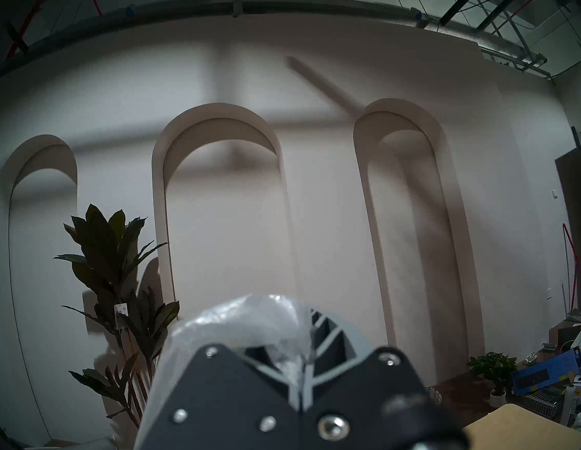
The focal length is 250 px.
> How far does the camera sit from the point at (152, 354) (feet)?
~4 feet
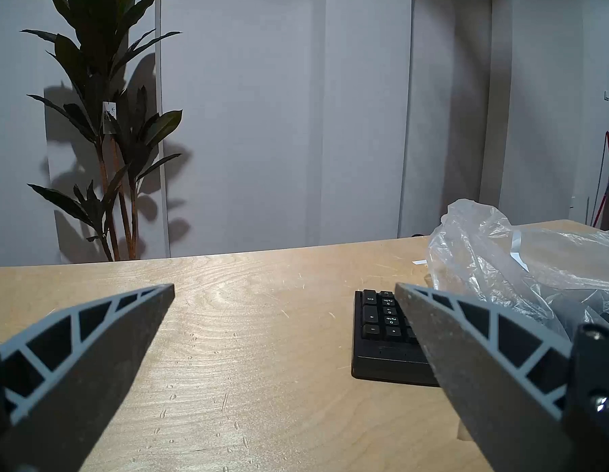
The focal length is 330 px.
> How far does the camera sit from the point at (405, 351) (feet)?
~1 foot
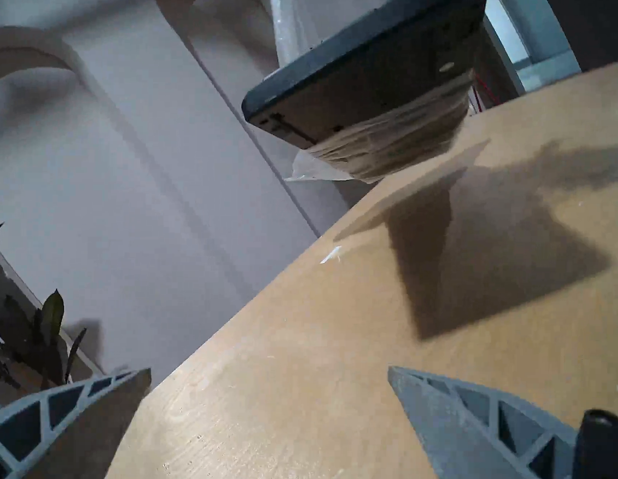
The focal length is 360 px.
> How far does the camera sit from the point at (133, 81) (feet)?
~5 feet
